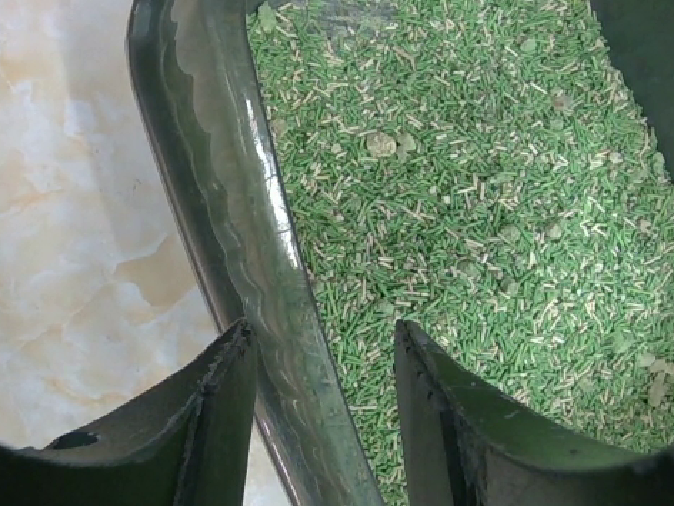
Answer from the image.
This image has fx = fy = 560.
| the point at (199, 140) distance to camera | 18.9 cm. |
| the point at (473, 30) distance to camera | 29.1 cm. |
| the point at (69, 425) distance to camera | 24.5 cm. |
